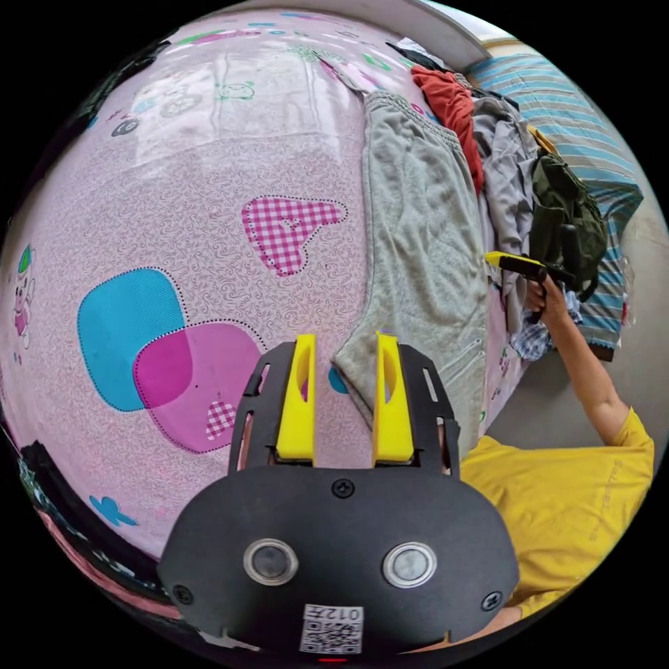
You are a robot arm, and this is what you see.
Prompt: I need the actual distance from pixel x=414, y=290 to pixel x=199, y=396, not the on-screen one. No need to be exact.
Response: 33 centimetres.

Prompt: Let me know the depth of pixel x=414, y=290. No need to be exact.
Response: 29 centimetres.

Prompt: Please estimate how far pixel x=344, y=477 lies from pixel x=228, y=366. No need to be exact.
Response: 20 centimetres.

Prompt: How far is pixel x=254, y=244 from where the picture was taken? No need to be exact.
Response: 19 centimetres.

